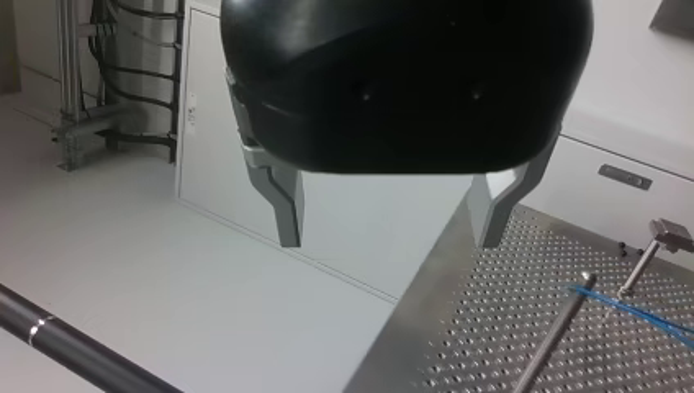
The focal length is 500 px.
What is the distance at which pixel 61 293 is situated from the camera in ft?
4.26

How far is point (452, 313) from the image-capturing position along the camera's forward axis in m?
0.54

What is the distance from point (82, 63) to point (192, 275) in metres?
0.93

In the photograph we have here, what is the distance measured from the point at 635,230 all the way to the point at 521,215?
577 millimetres

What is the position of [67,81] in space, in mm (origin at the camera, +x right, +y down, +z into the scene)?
(-957, -441, 1678)

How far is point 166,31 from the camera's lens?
180.3cm

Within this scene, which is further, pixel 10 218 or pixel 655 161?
pixel 10 218

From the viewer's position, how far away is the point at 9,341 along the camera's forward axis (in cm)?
115.7

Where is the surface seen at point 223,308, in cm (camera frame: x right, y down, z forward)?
(-35.9, 26.8, 138.3)

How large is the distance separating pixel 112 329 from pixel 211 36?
0.87 meters

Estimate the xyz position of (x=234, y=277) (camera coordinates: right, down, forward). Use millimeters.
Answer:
(-357, 198, 1506)

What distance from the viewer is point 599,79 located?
134.7 cm

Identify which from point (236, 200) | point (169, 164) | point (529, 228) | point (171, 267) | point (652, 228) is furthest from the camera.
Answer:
point (169, 164)

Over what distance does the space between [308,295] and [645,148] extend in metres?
0.99

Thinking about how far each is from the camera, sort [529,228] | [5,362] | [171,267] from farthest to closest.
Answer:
[171,267], [5,362], [529,228]

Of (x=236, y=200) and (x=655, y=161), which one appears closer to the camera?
(x=655, y=161)

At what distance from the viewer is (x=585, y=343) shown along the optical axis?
55.2 cm

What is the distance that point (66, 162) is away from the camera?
1.80 metres

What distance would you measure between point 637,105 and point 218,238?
1.30 meters

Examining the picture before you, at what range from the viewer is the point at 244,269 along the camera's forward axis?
154.6 centimetres

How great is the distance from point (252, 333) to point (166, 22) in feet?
3.85

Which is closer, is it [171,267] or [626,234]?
[626,234]

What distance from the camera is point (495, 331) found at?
531mm
